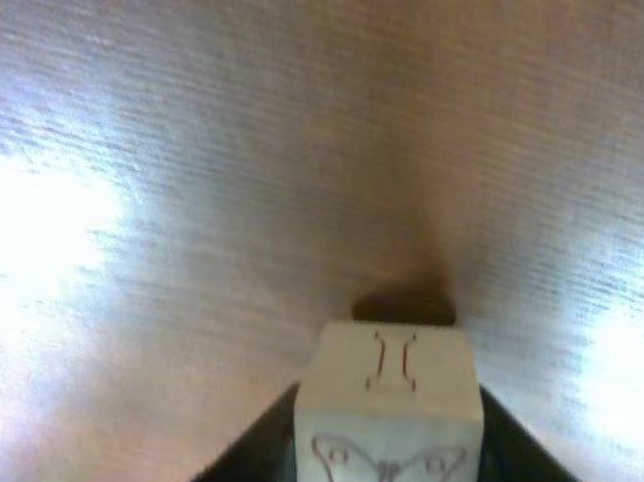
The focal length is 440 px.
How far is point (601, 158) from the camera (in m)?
0.076
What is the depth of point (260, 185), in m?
0.086
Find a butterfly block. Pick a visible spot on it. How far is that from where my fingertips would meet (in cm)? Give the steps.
Where the fingertips would meet: at (384, 406), depth ~ 9.5 cm
Butterfly block: at (387, 400), depth ~ 7.1 cm
Ahead = object depth - fingertip depth = 7.1 - 9.5 = -2.4 cm
Right of the fingertips ~ 0.0 cm
Down from the fingertips ~ -1.0 cm
Distance = sqrt(ahead**2 + right**2 + down**2) = sqrt((-2.4)**2 + 0.0**2 + (-1.0)**2) = 2.6 cm
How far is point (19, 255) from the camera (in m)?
0.104
